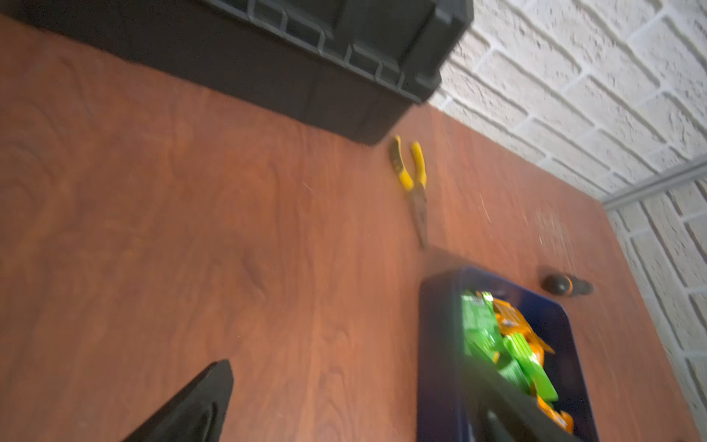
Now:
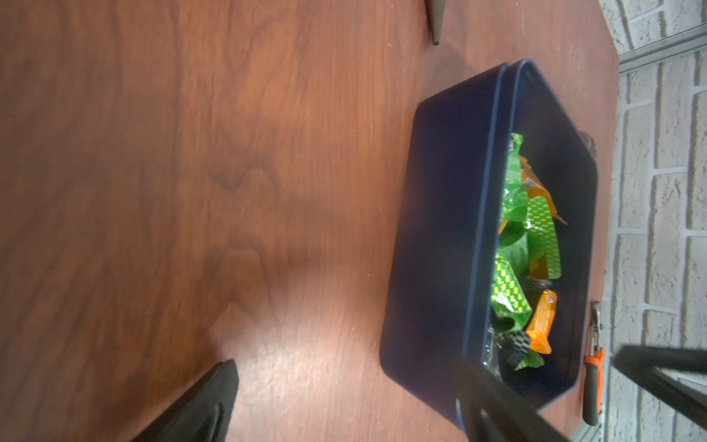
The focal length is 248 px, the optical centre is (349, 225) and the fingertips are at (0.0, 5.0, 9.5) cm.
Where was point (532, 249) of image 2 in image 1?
[527, 373]
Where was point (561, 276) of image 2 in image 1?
[559, 399]
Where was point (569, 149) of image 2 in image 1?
[533, 301]
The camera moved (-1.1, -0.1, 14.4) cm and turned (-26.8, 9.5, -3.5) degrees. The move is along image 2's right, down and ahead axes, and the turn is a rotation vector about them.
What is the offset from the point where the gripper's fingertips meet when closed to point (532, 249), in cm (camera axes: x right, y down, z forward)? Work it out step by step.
Same point in image 1: (527, 373)
Lens distortion: small
With the camera's turn undone = (527, 373) rotated by (26.8, -9.5, 3.5) degrees = (448, 243)
Parallax in x = 448 − 532 = -84 px
Pixels from centre = 448 − 349 = 99 px
Depth = (focal length × move right − pixels from centre × move ahead) ÷ parallax = (248 × (-1.1) − 99 × 14.4) ÷ (-84) = (-272.8 − 1425.6) ÷ (-84) = -1698.4 ÷ (-84) = 20.2 cm
Right of the camera ≈ 15.0 cm
Down from the camera ≈ 1.8 cm
From the fingertips = (right, down, depth) − fingertips = (15.0, 1.8, 20.2) − (0.0, 5.0, 9.5) = (15.0, -3.2, 10.7) cm
Is that point where the fingertips would close? no
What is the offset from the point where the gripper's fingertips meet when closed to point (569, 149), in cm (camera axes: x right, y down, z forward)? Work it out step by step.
Same point in image 1: (533, 301)
Lens distortion: small
With the camera's turn undone = (533, 301) rotated by (26.8, -9.5, 3.5) degrees = (470, 189)
Parallax in x = 470 − 569 = -99 px
Pixels from centre = 470 − 349 = 121 px
Depth = (focal length × move right − pixels from centre × move ahead) ÷ parallax = (248 × (-1.1) − 121 × 14.4) ÷ (-99) = (-272.8 − 1742.4) ÷ (-99) = -2015.2 ÷ (-99) = 20.4 cm
Right of the camera ≈ 18.2 cm
Down from the camera ≈ -5.9 cm
From the fingertips = (right, down, depth) − fingertips = (18.2, -5.9, 20.4) − (0.0, 5.0, 9.5) = (18.2, -10.9, 10.9) cm
Is that point where the fingertips would close? no
